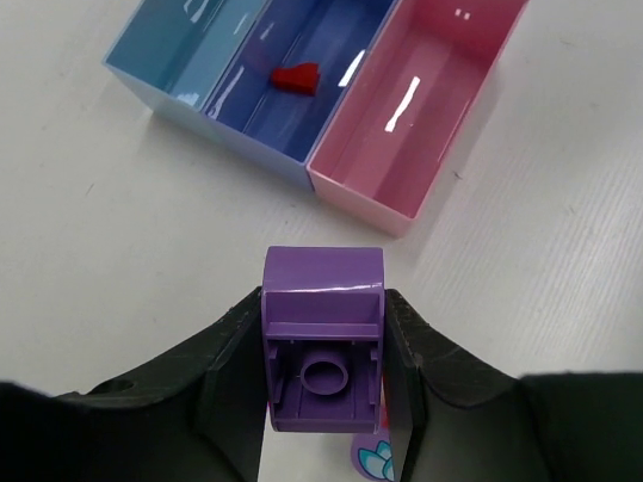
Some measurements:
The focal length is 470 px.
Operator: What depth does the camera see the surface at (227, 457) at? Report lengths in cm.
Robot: 8.8cm.
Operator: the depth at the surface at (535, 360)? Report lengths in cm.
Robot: 32.3cm.
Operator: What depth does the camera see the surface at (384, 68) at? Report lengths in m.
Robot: 0.344m.
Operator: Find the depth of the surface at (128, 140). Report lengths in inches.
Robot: 14.5in.
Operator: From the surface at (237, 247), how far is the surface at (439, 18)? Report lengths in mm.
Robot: 227mm.
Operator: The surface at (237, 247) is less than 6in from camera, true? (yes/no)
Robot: No.
